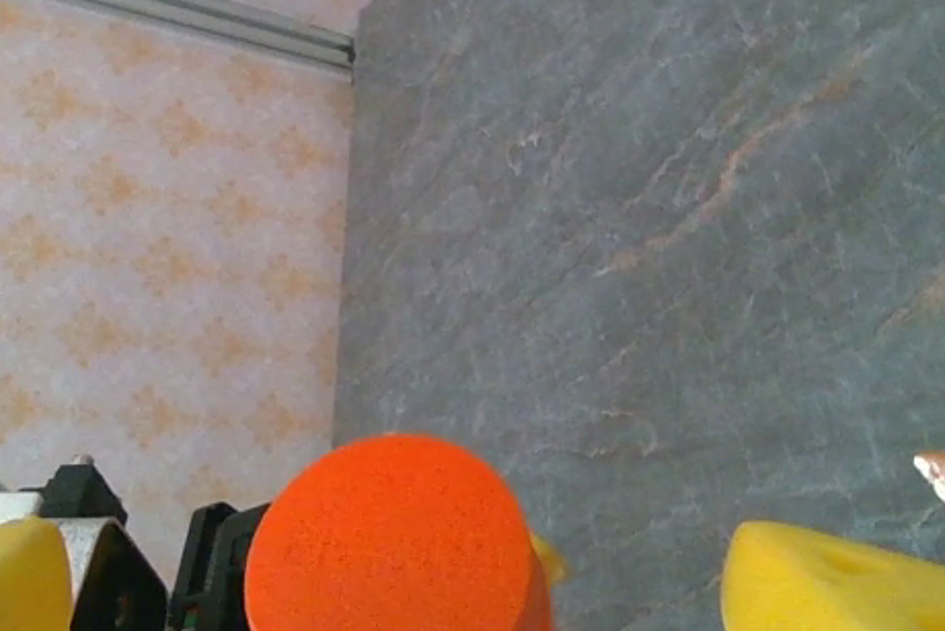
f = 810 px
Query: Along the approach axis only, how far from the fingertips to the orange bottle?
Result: 2.5cm.
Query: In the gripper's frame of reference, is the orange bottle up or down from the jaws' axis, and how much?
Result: Down: 3.5cm.
